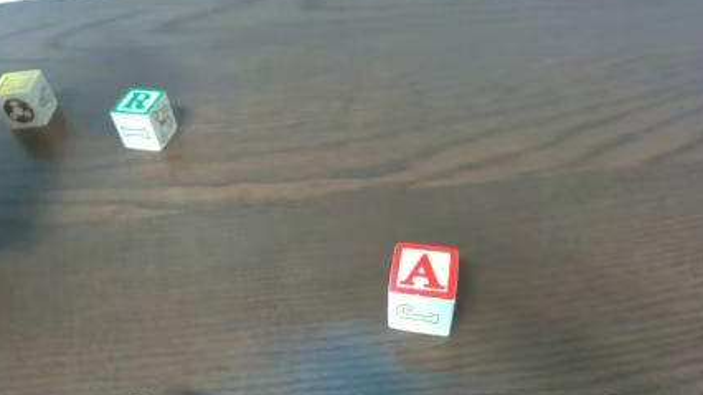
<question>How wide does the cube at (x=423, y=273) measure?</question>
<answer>Looks like 1.1 inches.</answer>
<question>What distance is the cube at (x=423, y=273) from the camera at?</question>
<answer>Roughly 9.6 inches from the viewpoint.</answer>
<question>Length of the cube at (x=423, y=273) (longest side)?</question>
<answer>I'd say 1.6 inches.</answer>
